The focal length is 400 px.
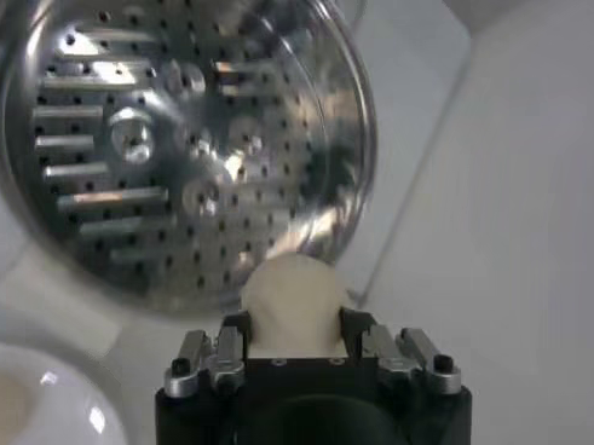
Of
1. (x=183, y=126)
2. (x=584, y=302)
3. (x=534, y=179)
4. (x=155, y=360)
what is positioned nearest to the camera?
(x=183, y=126)

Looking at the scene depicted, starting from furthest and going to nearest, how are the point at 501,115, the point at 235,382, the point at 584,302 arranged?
the point at 501,115, the point at 584,302, the point at 235,382

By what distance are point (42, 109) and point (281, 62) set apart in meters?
0.212

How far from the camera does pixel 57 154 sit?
0.297m

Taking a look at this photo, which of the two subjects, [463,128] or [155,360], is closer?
[155,360]

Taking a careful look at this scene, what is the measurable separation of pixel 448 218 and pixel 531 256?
0.149m

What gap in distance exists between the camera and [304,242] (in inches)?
14.66

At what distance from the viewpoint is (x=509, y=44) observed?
2.384ft

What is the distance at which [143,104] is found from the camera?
13.10 inches

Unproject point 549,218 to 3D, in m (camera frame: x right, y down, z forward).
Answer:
(0.288, -0.005, 0.464)

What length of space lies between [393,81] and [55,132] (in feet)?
1.758

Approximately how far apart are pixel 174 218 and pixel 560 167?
45.5 cm

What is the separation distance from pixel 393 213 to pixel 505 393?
32.0cm

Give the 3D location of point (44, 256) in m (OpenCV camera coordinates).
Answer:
(-0.162, 0.022, 0.246)

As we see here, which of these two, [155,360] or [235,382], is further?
[155,360]

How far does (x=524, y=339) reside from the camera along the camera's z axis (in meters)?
0.405

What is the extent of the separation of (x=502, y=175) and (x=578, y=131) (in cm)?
9.7

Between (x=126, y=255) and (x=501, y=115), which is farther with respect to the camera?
(x=501, y=115)

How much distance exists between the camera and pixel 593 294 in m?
0.382

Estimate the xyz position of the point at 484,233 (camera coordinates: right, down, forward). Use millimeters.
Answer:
(240, 15, 521)

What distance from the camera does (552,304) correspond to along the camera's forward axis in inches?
15.95

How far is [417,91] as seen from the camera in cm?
69.7

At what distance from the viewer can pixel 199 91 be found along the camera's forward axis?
35.7cm
